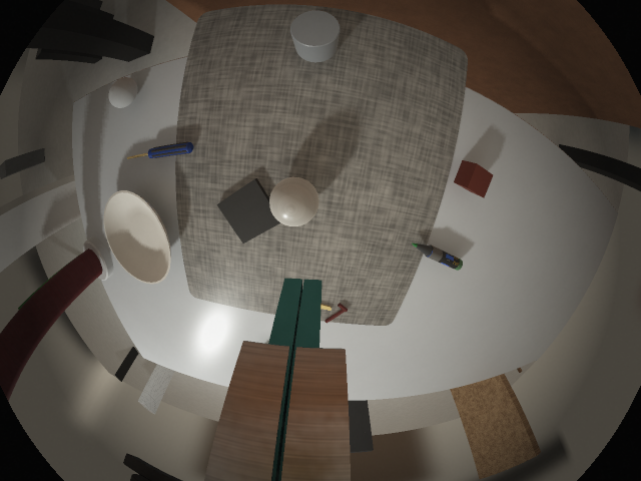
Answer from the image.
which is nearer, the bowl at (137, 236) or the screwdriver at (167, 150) the screwdriver
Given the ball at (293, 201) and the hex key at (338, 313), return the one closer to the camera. the ball
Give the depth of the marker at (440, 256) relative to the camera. 10.0 inches
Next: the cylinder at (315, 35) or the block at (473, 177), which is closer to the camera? the cylinder
